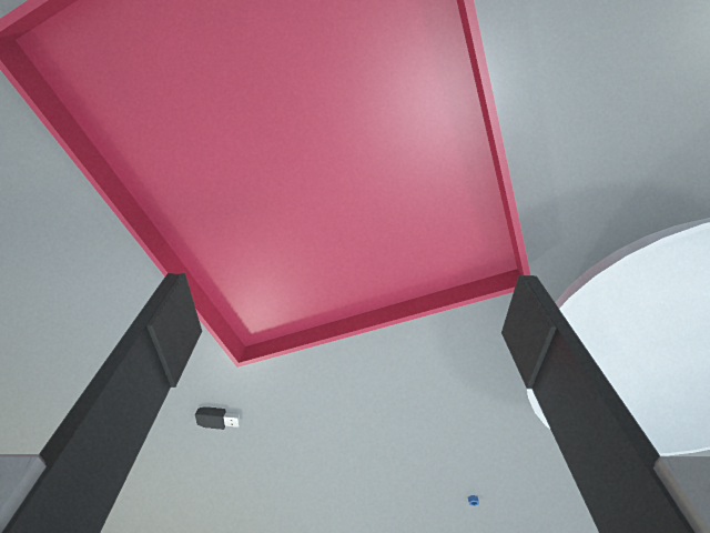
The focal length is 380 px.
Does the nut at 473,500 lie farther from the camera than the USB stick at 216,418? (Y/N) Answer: Y.
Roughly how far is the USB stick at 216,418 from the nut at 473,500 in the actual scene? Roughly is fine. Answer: Roughly 254mm.
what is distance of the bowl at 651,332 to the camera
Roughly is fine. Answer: Roughly 246mm.
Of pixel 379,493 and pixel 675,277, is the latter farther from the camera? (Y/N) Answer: N.
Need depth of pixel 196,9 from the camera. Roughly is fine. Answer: Roughly 166mm.
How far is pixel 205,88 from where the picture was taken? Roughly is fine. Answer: Roughly 183mm.
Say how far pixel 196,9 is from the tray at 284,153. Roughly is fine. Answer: Roughly 70mm.
